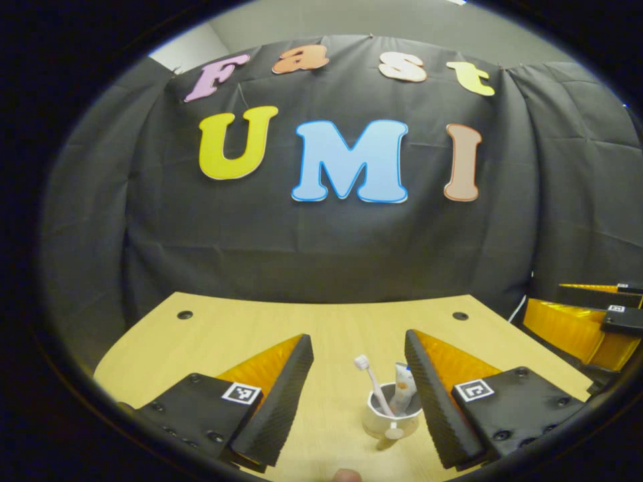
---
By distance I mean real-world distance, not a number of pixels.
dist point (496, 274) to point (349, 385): 28.4 inches
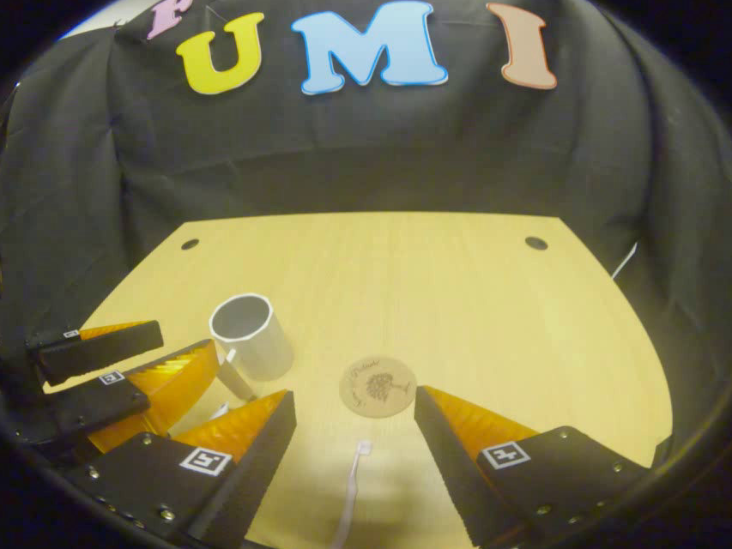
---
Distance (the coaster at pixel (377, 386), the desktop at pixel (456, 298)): 7.9 inches
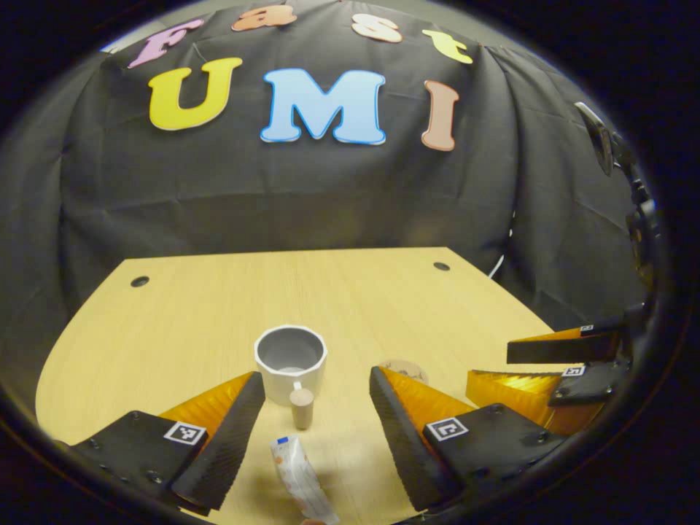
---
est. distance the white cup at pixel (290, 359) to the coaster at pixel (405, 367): 8.0 inches
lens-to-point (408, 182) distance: 29.3 inches
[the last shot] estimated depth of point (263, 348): 11.1 inches
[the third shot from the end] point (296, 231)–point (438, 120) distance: 25.9 inches
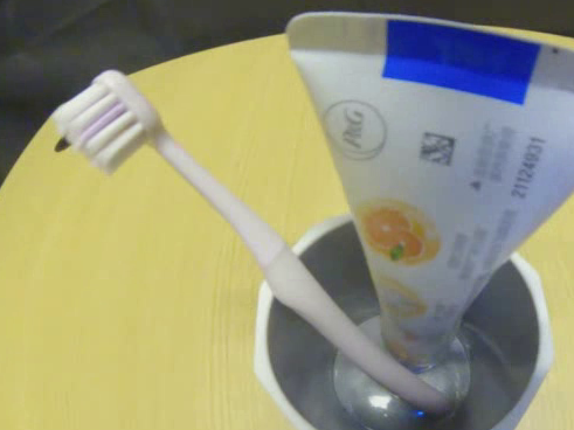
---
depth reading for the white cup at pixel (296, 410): 3.3 inches
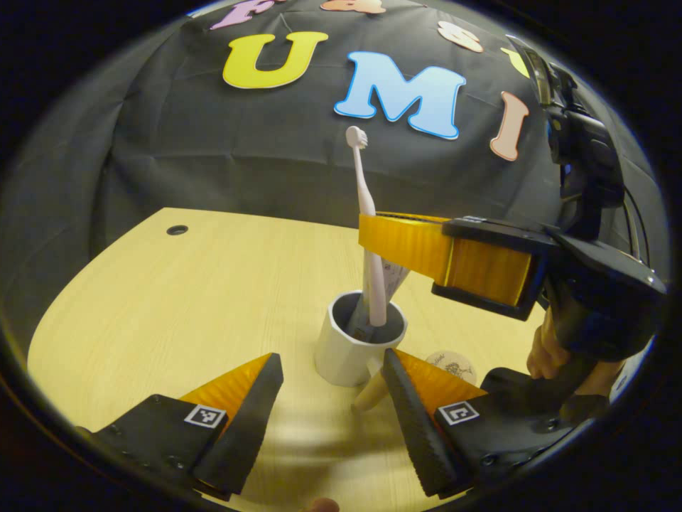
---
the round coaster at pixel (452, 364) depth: 11.6 inches
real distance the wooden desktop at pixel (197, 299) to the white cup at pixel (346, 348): 10.3 inches
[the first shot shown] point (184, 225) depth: 28.6 inches
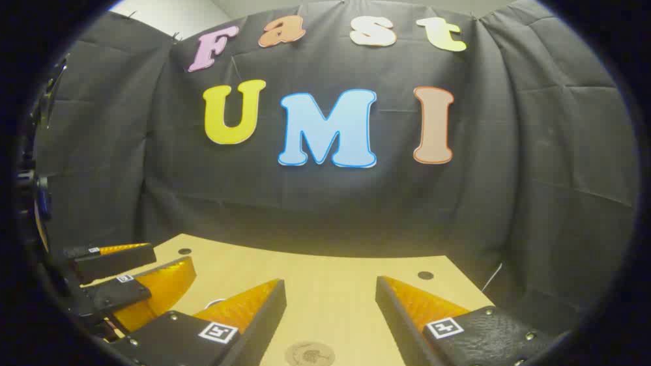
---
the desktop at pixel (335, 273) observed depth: 22.1 inches
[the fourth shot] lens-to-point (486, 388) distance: 4.1 inches
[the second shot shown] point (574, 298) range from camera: 14.6 inches
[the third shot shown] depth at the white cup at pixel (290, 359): 12.9 inches
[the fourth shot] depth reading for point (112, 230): 11.7 inches
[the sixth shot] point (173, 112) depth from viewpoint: 30.3 inches
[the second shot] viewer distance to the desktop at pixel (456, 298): 16.1 inches
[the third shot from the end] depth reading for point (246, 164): 11.7 inches
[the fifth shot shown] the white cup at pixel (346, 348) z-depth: 7.9 inches
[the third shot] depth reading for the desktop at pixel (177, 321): 14.6 inches
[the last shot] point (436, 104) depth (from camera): 23.1 inches
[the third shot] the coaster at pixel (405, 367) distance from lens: 14.7 inches
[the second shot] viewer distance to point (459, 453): 3.0 inches
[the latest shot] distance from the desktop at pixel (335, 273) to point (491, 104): 34.4 inches
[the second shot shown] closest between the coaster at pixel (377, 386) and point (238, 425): point (238, 425)
